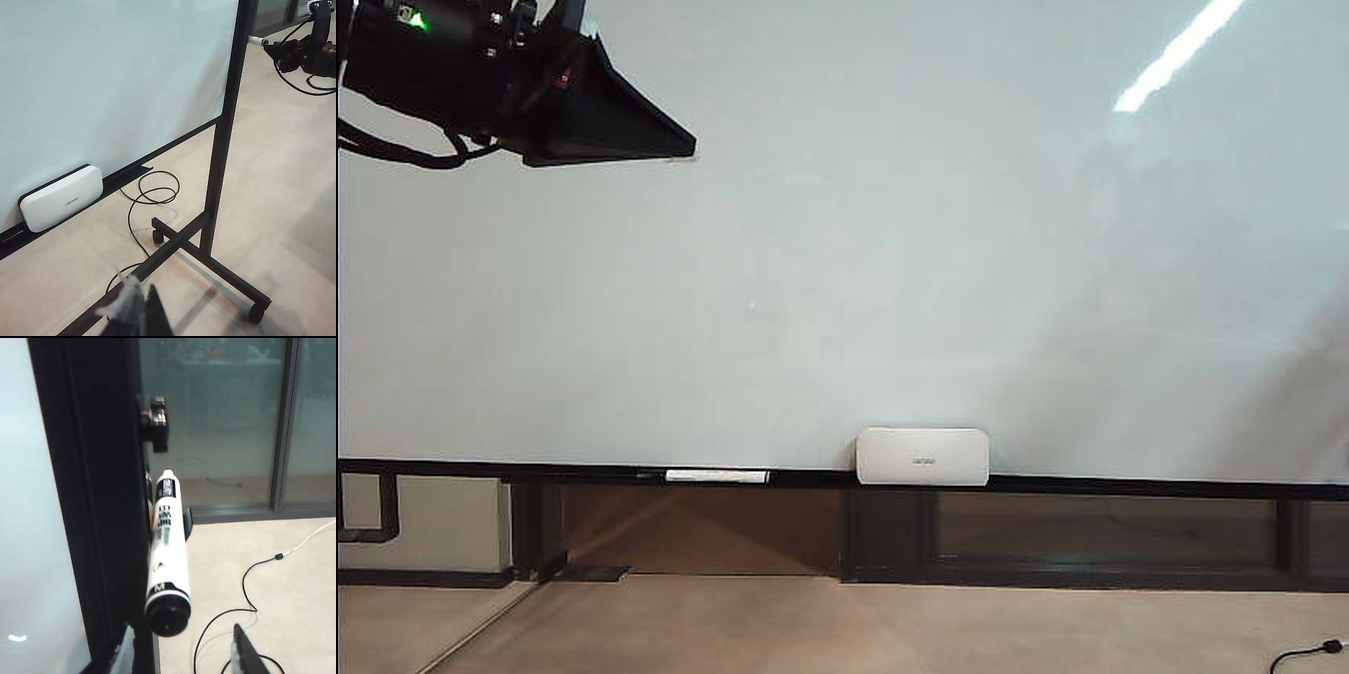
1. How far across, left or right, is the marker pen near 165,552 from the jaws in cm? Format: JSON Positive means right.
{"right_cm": -1}
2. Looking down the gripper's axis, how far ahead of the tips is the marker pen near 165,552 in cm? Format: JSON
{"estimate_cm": 4}
